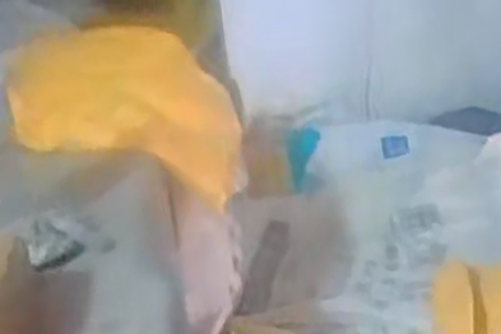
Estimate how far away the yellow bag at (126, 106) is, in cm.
119.8
